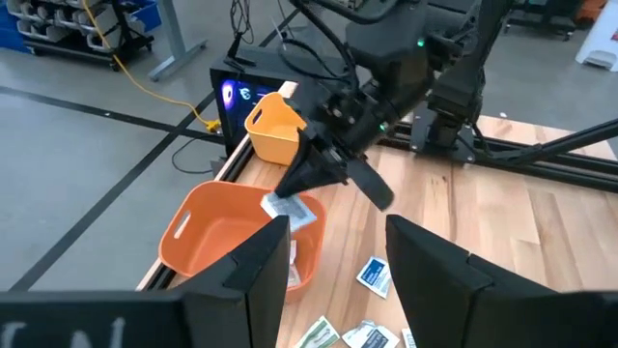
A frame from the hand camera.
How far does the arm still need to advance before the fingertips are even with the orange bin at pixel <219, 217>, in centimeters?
That'd be 35.5 centimeters.
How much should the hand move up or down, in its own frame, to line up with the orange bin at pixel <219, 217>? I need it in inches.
It's 7.1 inches down in the gripper's frame.
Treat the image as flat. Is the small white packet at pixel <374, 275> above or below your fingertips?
The small white packet at pixel <374, 275> appears below the fingertips in the image.
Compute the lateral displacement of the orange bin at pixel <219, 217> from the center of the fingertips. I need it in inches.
Close to 6.3 inches left.
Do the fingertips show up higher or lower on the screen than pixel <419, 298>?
In the photo, the fingertips appear higher than pixel <419, 298>.
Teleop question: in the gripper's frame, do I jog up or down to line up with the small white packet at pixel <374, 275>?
Move down.
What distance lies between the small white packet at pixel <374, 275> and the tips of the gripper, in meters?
The gap is 0.372 meters.
